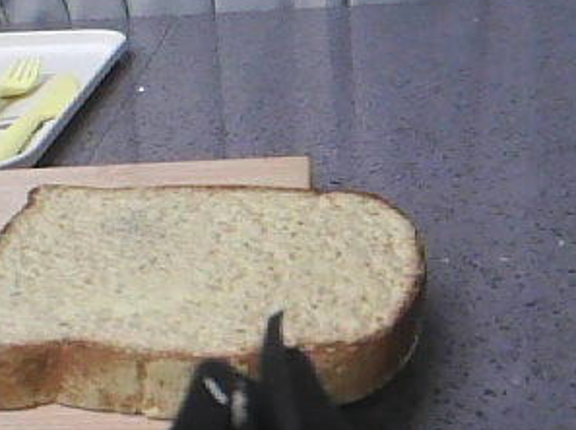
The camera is 170 mm above the countertop.
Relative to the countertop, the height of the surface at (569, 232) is 0 mm.
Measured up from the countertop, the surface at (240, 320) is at 34 mm.
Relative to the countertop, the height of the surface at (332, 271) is 35 mm.
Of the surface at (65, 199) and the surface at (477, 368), the surface at (477, 368) is lower.
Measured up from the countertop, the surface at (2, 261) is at 33 mm.
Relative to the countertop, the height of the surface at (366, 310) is 34 mm.
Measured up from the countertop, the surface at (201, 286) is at 34 mm.
